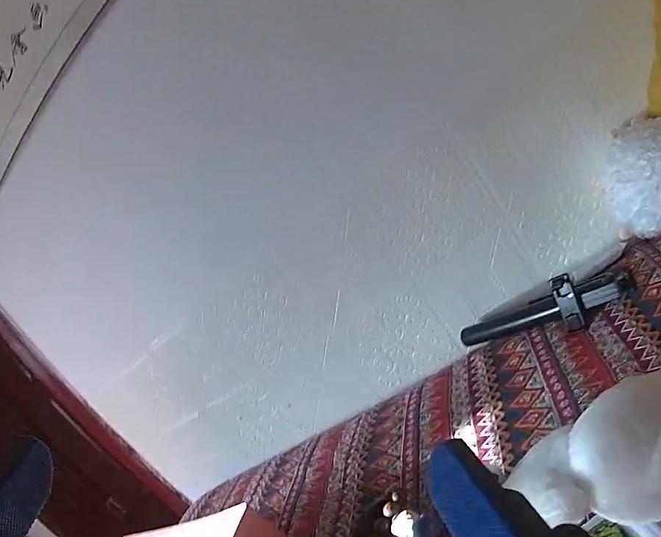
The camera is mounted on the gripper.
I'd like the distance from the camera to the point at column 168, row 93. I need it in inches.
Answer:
26.3 in
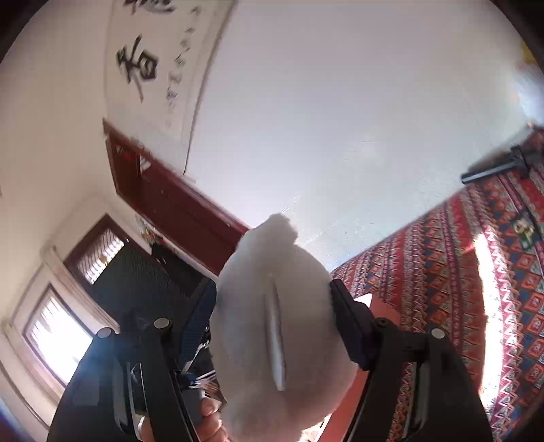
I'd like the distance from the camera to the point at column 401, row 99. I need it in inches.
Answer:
13.5 in
